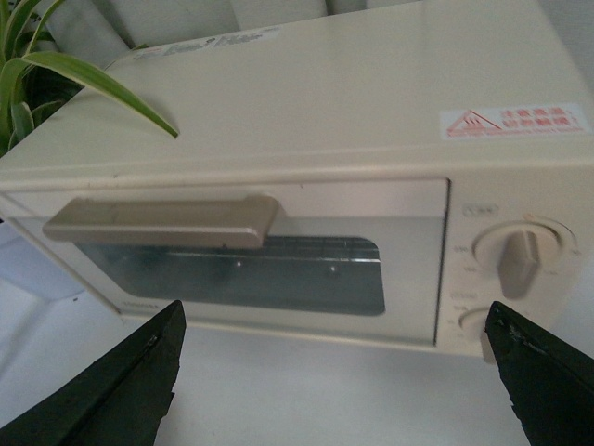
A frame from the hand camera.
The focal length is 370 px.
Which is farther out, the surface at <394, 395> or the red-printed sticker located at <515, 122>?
surface at <394, 395>

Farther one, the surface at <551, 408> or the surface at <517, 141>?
surface at <517, 141>

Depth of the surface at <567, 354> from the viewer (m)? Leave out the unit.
0.076

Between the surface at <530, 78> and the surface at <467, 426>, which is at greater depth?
surface at <467, 426>

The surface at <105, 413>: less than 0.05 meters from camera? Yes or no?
No.

